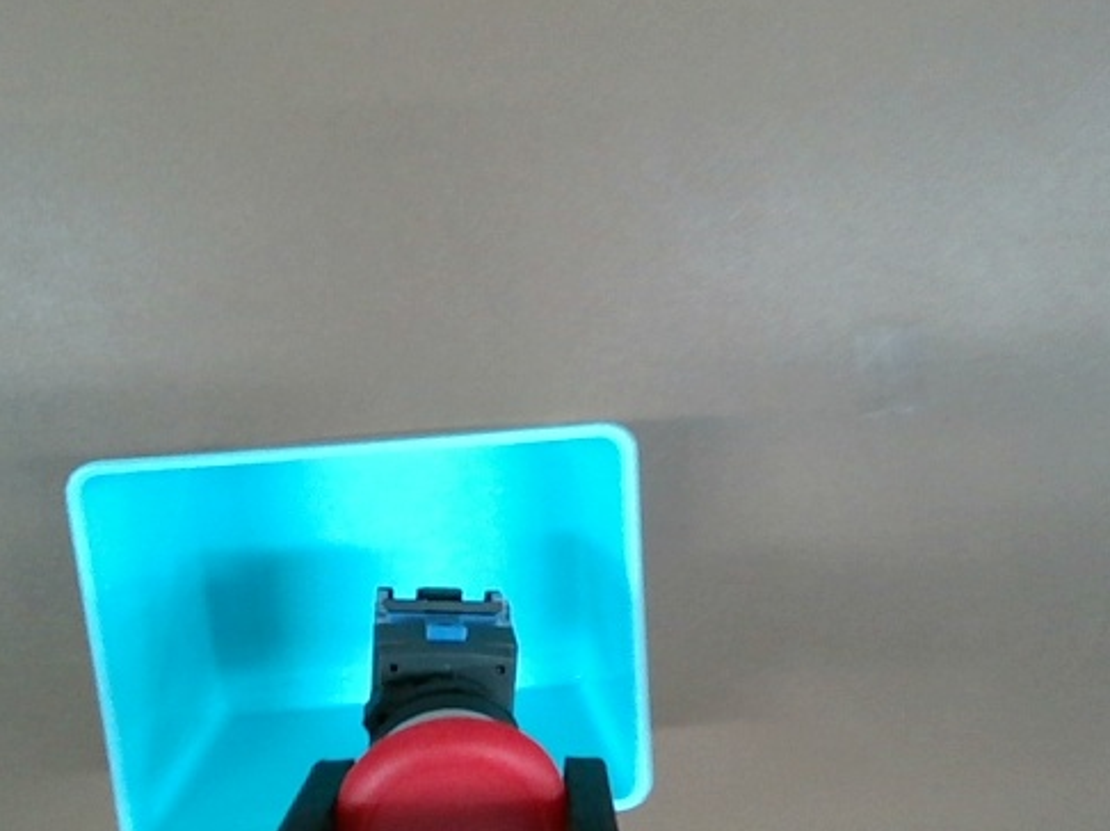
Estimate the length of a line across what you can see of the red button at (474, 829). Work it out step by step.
Actual span ≈ 3.6 cm
Edges: (336, 829), (562, 829)
Apparent span = 562 − 336 = 226 px
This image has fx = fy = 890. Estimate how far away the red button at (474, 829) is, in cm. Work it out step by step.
Depth = focal length × actual span ÷ apparent span = 890 × 3.6 ÷ 226 = 14.2 cm
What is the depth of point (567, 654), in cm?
30.4
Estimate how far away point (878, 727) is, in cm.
32.0
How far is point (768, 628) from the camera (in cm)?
31.1
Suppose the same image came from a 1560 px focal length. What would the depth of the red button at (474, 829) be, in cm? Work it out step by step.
Depth = focal length × actual span ÷ apparent span = 1560 × 3.6 ÷ 226 = 24.8 cm
